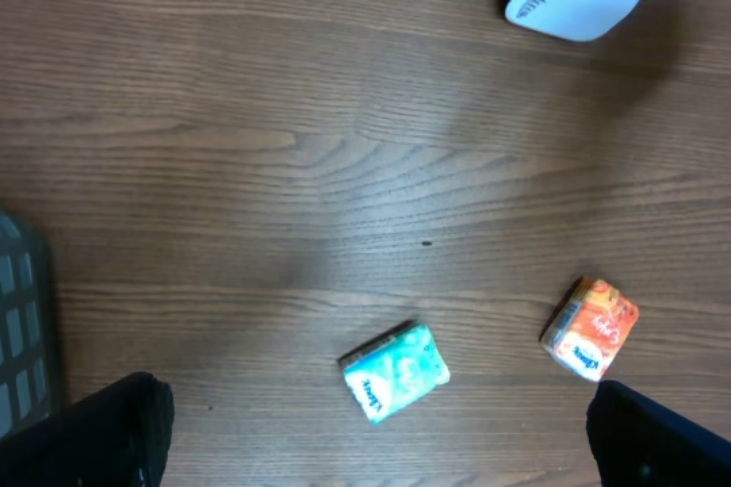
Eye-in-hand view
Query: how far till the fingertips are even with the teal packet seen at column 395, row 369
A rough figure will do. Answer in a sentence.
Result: Projected onto the approach axis, the distance from the fingertips to the teal packet seen at column 395, row 369 comes to 19 cm.
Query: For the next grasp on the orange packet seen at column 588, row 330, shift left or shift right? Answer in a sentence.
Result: To grasp the orange packet seen at column 588, row 330, the jaws have to slide right.
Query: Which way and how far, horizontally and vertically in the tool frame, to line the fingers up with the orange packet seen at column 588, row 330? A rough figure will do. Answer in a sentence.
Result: The sideways and vertical offset from the gripper's axis to the orange packet seen at column 588, row 330 is 18 cm to the right and 15 cm down.
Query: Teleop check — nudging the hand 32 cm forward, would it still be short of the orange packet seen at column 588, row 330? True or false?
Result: False.
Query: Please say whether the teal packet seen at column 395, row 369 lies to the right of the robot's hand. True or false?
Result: True.
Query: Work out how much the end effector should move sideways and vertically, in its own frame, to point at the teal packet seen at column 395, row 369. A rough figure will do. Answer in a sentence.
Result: In gripper coordinates, pointing the fingers straight at the teal packet seen at column 395, row 369 calls for a shift of 2 cm to the right and 17 cm down.
